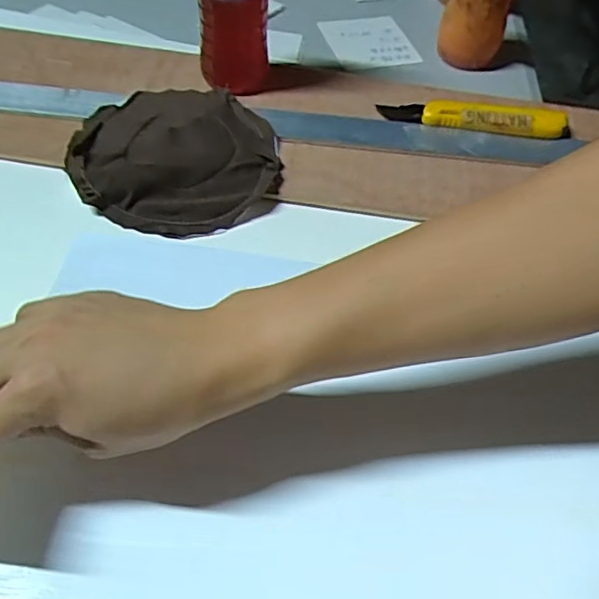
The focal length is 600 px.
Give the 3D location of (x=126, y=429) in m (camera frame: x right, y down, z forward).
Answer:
(-0.077, 0.058, 0.270)

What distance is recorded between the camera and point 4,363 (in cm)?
27.9

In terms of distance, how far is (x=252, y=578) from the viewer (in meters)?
0.316

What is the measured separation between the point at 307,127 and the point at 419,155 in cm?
9.8

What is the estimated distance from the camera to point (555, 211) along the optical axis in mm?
260

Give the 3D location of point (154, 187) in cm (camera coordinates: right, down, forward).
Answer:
(-11.1, -8.6, 46.3)

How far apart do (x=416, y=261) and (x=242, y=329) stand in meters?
0.086

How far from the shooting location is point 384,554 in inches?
12.84

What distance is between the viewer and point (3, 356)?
28.1 centimetres

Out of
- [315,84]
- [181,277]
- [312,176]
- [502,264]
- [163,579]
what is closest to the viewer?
[502,264]

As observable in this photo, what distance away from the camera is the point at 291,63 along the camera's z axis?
60.7cm

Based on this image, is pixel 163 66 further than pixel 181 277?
Yes

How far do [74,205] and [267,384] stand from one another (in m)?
0.281

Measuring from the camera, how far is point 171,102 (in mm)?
523

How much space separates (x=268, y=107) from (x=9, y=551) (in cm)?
40.3

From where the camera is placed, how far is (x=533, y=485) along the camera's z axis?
1.135 feet

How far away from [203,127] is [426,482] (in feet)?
1.097

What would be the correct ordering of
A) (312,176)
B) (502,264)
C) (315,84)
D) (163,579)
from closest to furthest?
(502,264) < (163,579) < (312,176) < (315,84)

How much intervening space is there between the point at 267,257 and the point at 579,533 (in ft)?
0.861

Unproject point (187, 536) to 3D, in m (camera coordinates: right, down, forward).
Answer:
(-0.060, 0.126, 0.320)

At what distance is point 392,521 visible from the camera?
0.334 m

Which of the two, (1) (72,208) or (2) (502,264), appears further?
(1) (72,208)

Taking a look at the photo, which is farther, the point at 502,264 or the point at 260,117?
the point at 260,117
